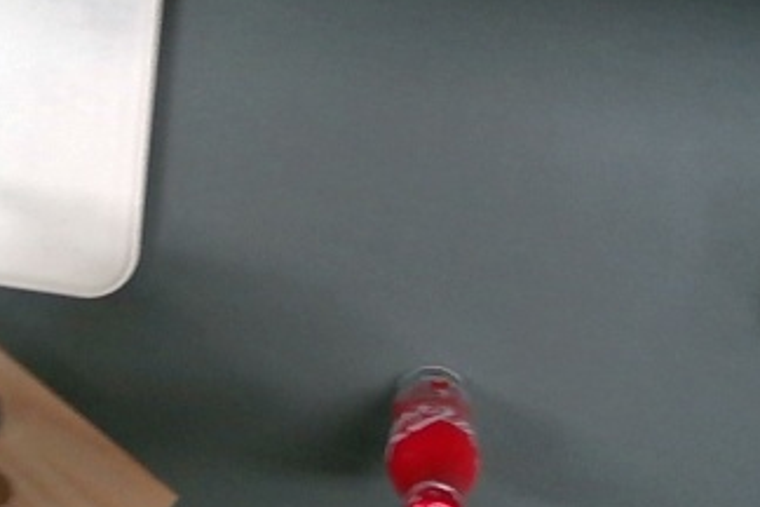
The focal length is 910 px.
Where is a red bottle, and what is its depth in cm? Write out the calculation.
Position in the image: (432, 456)
Opposite edges: (387, 467), (476, 449)
Apparent span = √((476 - 387)² + (467 - 449)²) = 91 px
Real span ≈ 5.1 cm
Depth = focal length × real span / apparent span = 910 × 5.1 / 91 = 51.0 cm
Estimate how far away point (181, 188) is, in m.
0.603
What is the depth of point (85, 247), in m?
0.610
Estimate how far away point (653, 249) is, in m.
0.602
